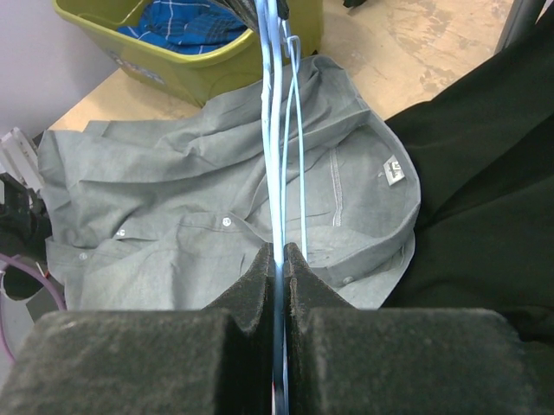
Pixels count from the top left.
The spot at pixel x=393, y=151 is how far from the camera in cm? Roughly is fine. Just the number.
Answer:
40
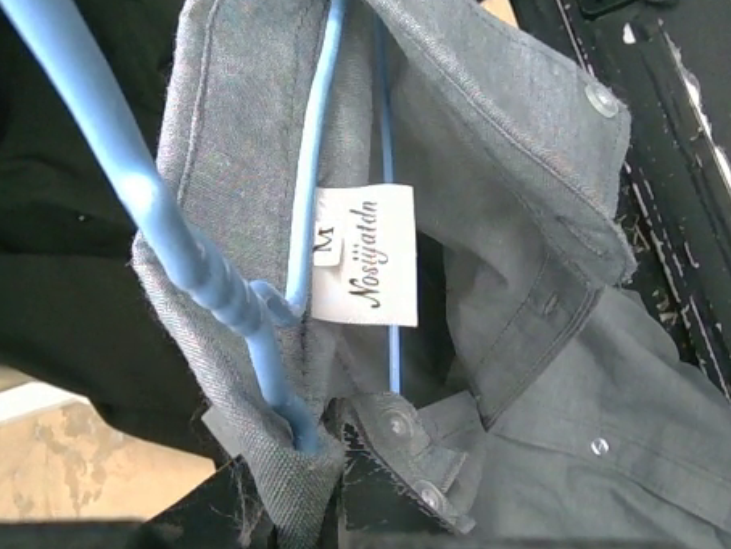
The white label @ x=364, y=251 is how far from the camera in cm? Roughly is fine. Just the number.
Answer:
13
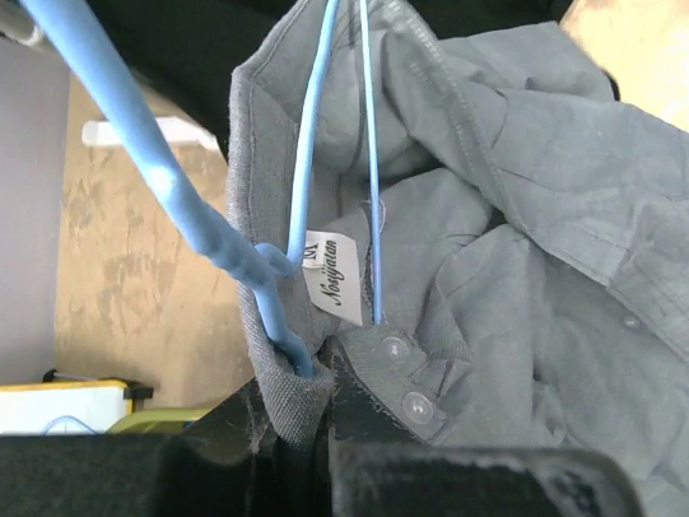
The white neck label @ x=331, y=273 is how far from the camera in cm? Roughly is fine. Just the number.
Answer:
15
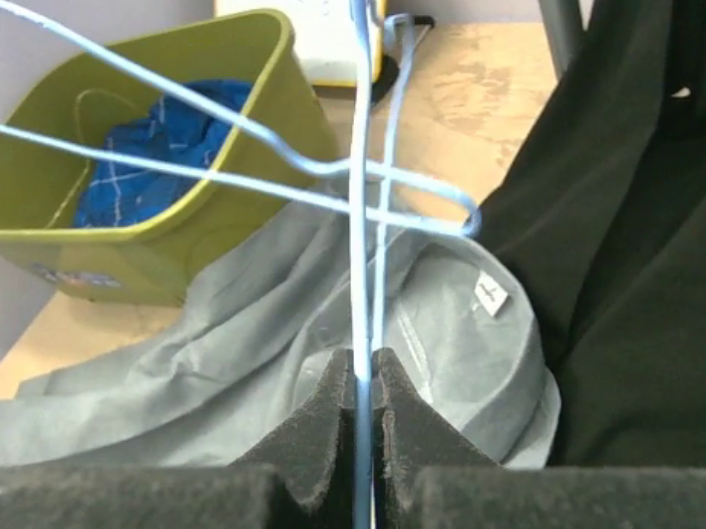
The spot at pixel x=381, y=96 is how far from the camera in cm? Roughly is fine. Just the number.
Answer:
72
